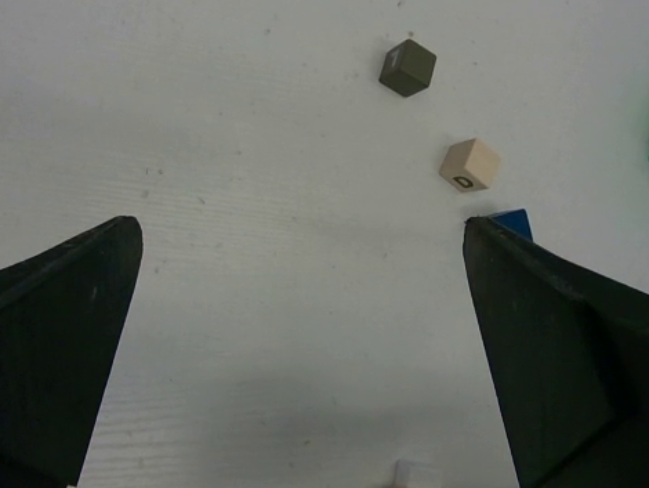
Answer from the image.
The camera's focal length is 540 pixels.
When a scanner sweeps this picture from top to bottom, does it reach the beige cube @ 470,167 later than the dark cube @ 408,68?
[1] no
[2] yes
2
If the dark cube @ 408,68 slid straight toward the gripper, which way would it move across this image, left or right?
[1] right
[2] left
2
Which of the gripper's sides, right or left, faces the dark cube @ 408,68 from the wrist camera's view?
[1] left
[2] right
2
